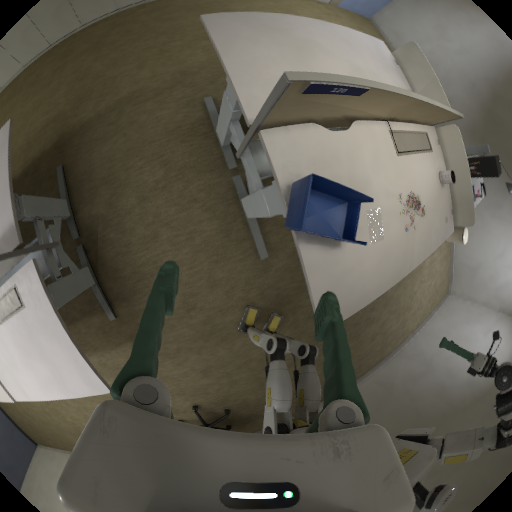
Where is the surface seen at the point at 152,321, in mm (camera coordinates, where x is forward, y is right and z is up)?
(93, -55, -35)

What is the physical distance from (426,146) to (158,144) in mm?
1656

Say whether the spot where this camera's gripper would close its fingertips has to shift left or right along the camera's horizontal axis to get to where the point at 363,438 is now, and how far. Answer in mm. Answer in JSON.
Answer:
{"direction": "right", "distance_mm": 40}

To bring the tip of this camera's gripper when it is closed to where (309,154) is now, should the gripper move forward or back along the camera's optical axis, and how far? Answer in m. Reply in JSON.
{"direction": "forward", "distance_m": 0.408}

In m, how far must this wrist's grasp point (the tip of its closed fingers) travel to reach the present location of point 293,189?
0.47

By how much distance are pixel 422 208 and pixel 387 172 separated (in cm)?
34.1

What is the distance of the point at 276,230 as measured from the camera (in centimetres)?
137.8

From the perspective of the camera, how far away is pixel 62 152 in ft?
2.80

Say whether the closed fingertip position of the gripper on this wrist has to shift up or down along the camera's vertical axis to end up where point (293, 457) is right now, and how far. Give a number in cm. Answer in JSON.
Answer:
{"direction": "down", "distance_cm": 2.1}

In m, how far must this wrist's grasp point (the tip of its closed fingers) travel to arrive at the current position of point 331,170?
0.60

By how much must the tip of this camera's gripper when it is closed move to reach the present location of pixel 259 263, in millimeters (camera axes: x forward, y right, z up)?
(1213, 30, -19)

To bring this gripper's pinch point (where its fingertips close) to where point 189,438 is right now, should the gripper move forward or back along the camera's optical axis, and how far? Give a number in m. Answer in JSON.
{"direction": "back", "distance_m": 0.139}

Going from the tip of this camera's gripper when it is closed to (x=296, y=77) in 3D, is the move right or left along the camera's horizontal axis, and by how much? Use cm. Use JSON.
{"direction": "right", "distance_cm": 8.7}

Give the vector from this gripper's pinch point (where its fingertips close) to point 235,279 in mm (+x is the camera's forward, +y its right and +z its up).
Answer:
(1189, -134, -127)

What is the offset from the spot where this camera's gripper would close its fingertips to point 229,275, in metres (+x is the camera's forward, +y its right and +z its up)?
(1.173, -0.173, -0.099)

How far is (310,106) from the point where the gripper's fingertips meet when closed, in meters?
0.56

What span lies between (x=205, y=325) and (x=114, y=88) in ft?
6.42

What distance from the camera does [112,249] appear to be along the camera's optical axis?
1.11 m

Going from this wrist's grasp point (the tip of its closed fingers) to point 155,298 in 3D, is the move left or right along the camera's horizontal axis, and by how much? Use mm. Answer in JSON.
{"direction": "left", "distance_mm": 57}

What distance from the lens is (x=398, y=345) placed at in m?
2.12
